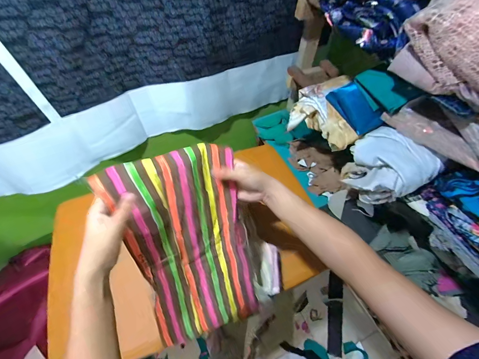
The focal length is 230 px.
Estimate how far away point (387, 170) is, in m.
0.558
